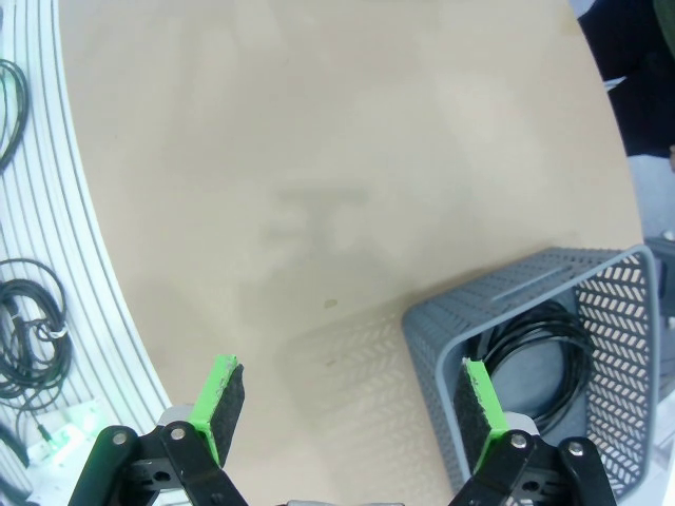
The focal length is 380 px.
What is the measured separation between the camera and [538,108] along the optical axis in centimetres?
35.4

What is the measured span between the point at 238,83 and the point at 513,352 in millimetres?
360

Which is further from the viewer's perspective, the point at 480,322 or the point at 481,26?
the point at 481,26

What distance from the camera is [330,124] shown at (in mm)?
334

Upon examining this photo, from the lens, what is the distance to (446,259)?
35.9 centimetres

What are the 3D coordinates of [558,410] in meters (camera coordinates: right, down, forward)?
(0.252, 0.176, 0.374)

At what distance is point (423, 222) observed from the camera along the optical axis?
1.156 feet

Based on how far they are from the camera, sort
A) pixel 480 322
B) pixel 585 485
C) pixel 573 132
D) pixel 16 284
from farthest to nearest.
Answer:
pixel 16 284 → pixel 573 132 → pixel 480 322 → pixel 585 485

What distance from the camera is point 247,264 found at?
13.33 inches

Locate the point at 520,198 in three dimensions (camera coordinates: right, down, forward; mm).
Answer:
(183, -63, 361)

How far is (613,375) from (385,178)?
33.1cm

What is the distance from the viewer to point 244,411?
0.353 metres

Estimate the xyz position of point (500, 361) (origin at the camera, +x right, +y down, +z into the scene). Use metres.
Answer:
(0.151, 0.096, 0.336)

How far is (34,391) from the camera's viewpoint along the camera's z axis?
0.445 meters

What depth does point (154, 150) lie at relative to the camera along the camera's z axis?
0.318 m

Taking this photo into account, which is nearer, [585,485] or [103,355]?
[585,485]

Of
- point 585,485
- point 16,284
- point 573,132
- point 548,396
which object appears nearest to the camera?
point 585,485

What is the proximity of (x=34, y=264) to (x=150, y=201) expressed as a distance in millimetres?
304

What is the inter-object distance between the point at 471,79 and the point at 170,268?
347 millimetres

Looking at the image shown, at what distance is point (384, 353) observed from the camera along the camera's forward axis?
1.185 feet

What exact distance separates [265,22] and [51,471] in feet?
2.030

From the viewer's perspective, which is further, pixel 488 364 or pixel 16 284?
pixel 16 284

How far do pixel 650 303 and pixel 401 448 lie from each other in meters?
0.291
